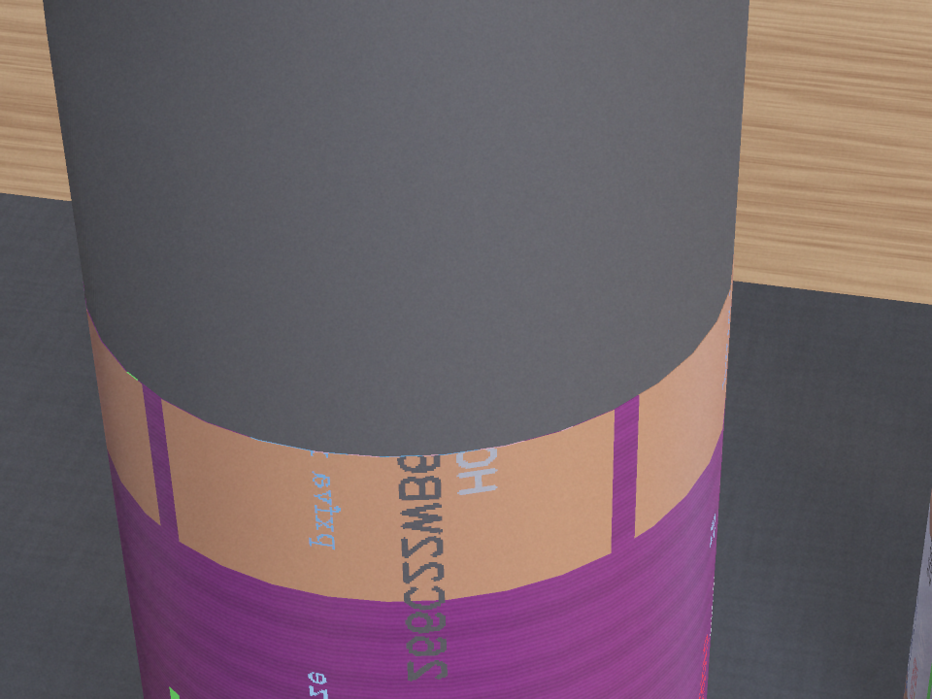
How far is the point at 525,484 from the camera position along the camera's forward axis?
0.804 feet

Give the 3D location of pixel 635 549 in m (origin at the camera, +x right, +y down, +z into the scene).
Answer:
(0.019, 0.023, 0.261)

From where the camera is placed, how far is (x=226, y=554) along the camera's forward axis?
256mm

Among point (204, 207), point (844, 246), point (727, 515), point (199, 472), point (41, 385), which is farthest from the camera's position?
point (844, 246)

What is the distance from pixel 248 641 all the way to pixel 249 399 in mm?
37

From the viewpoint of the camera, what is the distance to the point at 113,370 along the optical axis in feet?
0.841

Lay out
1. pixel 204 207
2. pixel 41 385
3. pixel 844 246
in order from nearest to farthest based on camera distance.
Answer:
pixel 204 207
pixel 41 385
pixel 844 246

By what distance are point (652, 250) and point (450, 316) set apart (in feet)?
0.076

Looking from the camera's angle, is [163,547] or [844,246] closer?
[163,547]

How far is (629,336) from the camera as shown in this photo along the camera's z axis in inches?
9.49

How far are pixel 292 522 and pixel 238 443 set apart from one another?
0.43 inches

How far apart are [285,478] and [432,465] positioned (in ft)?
0.053

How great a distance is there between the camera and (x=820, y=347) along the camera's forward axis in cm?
50.2

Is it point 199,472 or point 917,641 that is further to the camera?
point 917,641

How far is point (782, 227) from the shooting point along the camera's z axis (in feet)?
5.900

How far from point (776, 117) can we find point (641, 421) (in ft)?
5.605

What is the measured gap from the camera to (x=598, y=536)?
255 mm

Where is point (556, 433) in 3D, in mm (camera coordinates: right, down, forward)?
(10, 9, 242)

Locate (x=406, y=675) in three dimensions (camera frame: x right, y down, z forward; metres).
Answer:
(-0.007, 0.037, 0.259)

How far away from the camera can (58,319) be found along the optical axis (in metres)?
0.515

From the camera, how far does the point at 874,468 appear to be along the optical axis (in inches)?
18.46

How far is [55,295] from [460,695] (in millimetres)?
282

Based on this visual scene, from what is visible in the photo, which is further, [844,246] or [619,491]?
[844,246]
